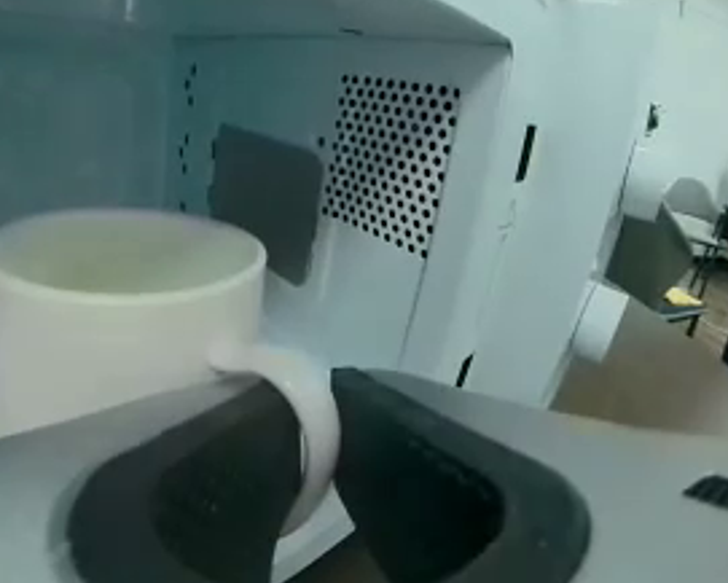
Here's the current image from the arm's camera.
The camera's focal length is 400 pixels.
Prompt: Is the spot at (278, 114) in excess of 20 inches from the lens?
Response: No.

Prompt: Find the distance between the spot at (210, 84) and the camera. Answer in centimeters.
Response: Maybe 22.3 centimeters.

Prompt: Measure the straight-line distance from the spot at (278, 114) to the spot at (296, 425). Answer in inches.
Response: My estimate is 5.9 inches.

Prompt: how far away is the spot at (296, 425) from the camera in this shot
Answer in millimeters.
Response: It's 104 millimeters away.

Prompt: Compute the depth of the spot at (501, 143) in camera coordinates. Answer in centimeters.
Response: Approximately 12.6 centimeters.

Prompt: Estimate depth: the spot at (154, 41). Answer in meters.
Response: About 0.230 meters from the camera.

